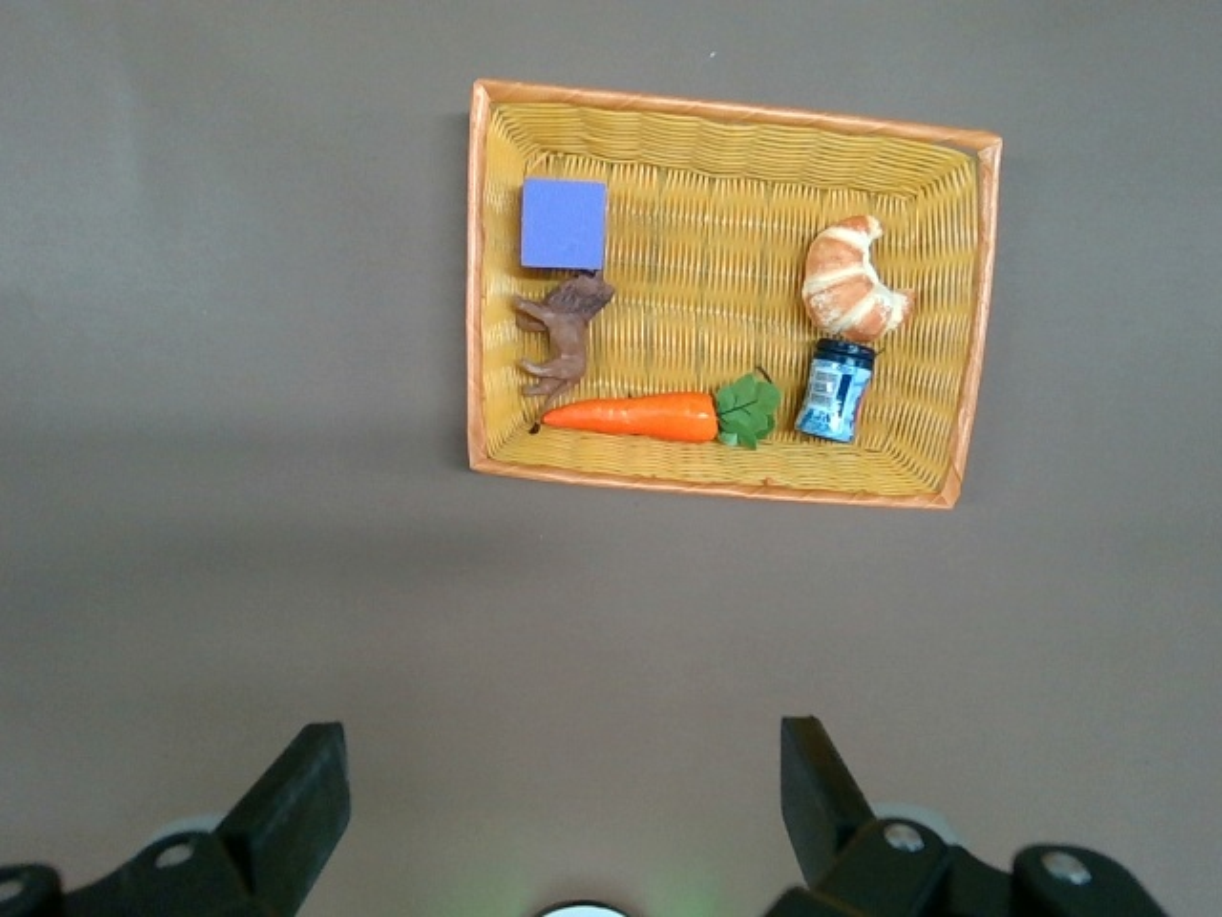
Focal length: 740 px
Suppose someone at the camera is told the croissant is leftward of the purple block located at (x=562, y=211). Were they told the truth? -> no
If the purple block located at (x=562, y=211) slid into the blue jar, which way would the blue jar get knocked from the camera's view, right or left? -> right
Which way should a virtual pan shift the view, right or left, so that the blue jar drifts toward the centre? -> right
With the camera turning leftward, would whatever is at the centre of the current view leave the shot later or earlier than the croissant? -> later
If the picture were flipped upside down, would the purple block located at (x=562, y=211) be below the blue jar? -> yes
